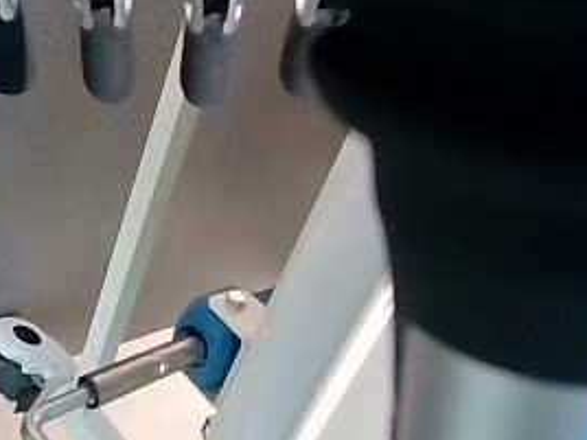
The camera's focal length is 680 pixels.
How far is the point at x=217, y=419 from the point at x=430, y=176, in cm? No need to be exact. Answer: around 33 cm
How far is the point at x=252, y=379 from the point at x=426, y=366, in cm? No need to be exact. Answer: around 29 cm
How far is the point at x=110, y=327 from the point at x=274, y=336, in cm? No need to be exact. Answer: around 43 cm
Find the depth of the point at x=217, y=419. In cm, please. No need to be exact. Answer: around 37 cm
what is distance of the point at x=274, y=336 to the camera
In cm, please. No need to be exact. Answer: around 34 cm
How far away does the point at x=252, y=379 sit from the point where this was shot, in cm? No need to be exact. Answer: around 35 cm
